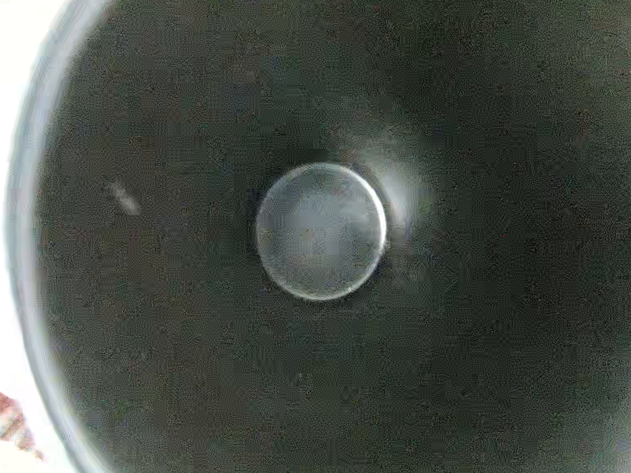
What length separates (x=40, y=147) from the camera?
0.135ft

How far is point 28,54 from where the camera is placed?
0.399ft

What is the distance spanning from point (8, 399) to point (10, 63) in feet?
0.491

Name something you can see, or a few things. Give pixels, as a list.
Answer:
- black cup (320,230)

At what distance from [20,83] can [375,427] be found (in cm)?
19.4

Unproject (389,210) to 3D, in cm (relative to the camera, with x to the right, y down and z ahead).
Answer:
(3.4, -1.1, 13.1)

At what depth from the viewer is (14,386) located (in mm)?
128

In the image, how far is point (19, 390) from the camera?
12.8 centimetres

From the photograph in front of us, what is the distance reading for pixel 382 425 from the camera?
0.069 m

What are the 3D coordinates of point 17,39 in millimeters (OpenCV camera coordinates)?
(-135, -84, 121)

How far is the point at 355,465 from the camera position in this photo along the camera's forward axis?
0.204 ft

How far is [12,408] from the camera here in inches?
5.05

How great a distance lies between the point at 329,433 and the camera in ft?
0.218

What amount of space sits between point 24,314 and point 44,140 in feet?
0.083
